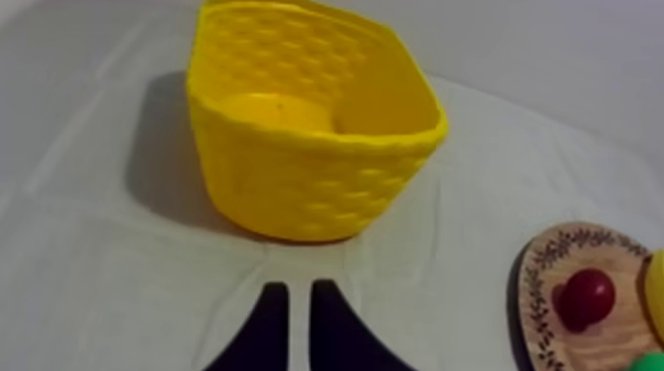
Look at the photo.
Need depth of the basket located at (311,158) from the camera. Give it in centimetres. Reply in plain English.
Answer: About 31.7 cm.
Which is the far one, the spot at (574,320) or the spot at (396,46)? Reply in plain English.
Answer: The spot at (396,46) is further.
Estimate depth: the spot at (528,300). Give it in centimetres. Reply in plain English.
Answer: Approximately 39.5 cm.
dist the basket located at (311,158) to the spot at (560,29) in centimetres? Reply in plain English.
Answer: That's roughly 53.1 cm.
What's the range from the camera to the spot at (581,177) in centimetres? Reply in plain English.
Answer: I'd estimate 61.6 cm.
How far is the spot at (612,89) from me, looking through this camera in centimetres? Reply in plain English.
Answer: It's roughly 69.2 cm from the lens.
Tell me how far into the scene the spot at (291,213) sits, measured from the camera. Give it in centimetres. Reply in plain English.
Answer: Depth: 35.6 cm.
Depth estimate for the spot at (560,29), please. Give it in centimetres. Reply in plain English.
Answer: 65.0 cm or so.
